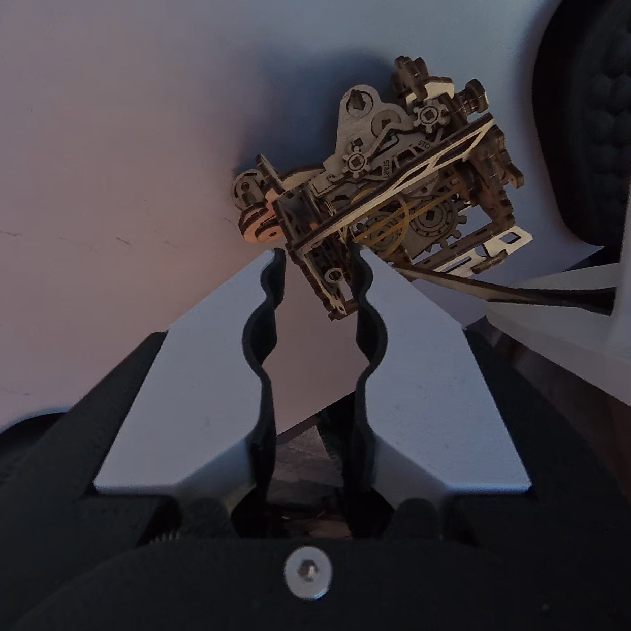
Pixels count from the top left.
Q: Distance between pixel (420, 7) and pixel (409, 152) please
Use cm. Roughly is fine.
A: 6 cm
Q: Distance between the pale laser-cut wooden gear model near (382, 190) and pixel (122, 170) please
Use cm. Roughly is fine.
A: 11 cm
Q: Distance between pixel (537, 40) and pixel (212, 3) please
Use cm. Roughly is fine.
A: 14 cm
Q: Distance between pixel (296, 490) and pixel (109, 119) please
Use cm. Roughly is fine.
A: 253 cm
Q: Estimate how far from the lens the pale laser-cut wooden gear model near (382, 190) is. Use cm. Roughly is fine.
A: 13 cm
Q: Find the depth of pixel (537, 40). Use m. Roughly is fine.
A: 0.17 m
